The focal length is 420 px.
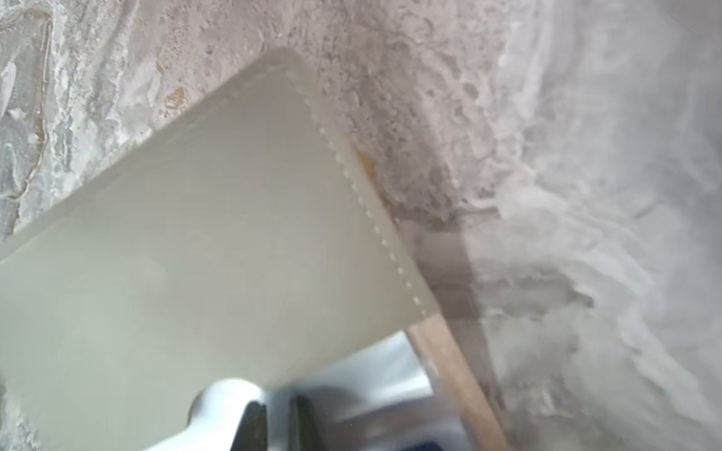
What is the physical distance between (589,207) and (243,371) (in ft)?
0.255

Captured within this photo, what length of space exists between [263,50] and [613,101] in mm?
90

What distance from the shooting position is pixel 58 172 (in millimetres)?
151

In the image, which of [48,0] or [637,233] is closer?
[637,233]

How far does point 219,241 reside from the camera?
84mm

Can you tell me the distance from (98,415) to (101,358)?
0.014 meters

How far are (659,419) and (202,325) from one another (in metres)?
0.085

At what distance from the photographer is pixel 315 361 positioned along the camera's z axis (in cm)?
9.0

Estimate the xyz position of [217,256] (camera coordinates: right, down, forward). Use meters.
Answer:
(-0.030, 0.006, 0.085)

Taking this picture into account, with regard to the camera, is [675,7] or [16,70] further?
[16,70]

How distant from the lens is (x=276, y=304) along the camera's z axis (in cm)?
8.7

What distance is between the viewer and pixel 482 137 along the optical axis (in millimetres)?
101

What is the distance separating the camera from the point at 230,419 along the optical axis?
0.314 feet

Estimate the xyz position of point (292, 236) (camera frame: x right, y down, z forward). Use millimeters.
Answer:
(-14, 2, 84)

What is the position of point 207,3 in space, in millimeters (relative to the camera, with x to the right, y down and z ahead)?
(-54, -74, 135)

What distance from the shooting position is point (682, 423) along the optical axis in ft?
0.284

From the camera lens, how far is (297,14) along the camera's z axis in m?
0.122

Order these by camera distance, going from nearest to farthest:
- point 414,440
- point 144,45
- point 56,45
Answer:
point 414,440, point 144,45, point 56,45

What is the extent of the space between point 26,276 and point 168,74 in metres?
0.081

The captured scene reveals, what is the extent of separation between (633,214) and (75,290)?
11.7 centimetres

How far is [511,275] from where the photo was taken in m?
0.097

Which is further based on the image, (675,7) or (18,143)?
(18,143)

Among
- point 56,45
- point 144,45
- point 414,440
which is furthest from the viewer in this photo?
point 56,45
